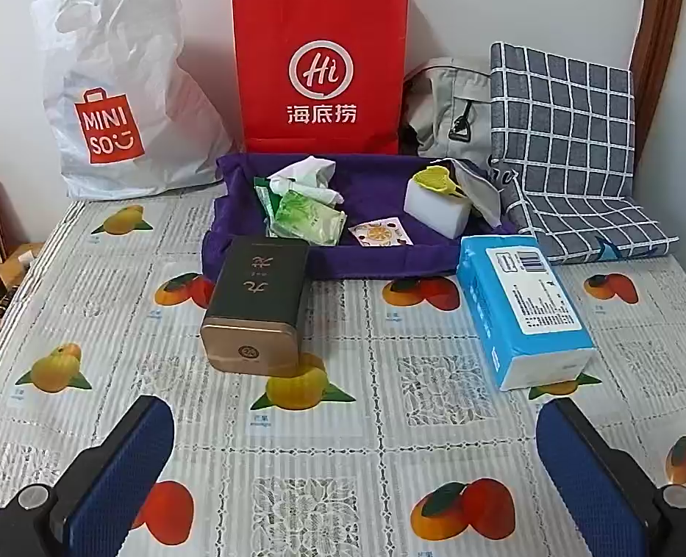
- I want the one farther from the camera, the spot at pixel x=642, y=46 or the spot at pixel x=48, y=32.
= spot at pixel x=642, y=46
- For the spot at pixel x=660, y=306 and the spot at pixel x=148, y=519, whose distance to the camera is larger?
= spot at pixel x=660, y=306
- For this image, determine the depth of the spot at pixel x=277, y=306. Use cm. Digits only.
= 37.6
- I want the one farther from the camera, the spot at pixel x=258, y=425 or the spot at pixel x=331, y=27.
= spot at pixel x=331, y=27
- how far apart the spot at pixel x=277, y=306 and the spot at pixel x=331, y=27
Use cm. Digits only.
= 37.8
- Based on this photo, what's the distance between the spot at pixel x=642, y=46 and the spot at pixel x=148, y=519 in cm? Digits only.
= 101.0
